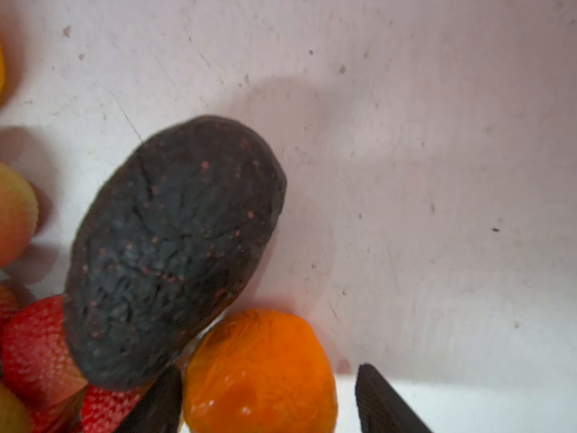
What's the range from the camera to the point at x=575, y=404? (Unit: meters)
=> About 0.119 meters
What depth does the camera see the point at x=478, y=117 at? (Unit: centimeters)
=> About 10.2 centimeters
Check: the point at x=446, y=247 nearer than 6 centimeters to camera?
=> No
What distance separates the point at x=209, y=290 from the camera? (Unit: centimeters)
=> About 7.1 centimeters
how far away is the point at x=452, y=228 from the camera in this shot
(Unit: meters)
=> About 0.109 meters
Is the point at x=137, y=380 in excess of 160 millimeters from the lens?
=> No
